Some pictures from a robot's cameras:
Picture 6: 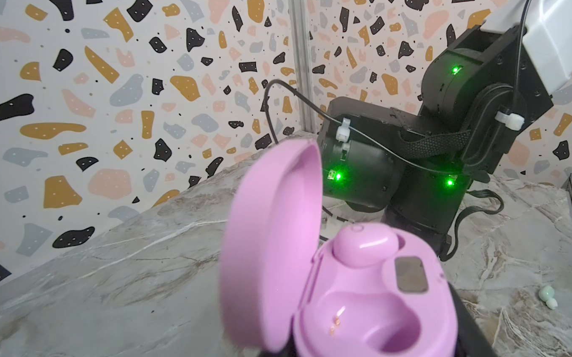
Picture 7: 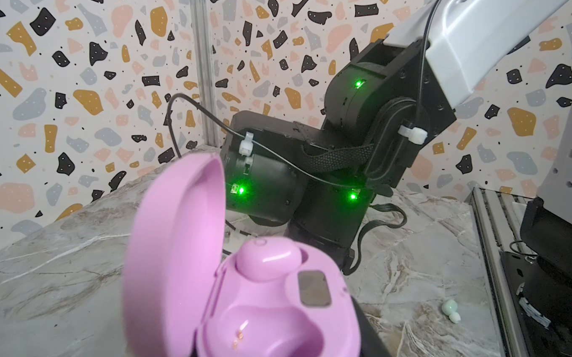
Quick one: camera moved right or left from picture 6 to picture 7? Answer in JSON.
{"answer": "right"}

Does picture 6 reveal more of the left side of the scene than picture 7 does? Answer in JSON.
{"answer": "yes"}

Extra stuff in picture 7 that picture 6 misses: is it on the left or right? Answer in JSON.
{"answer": "right"}

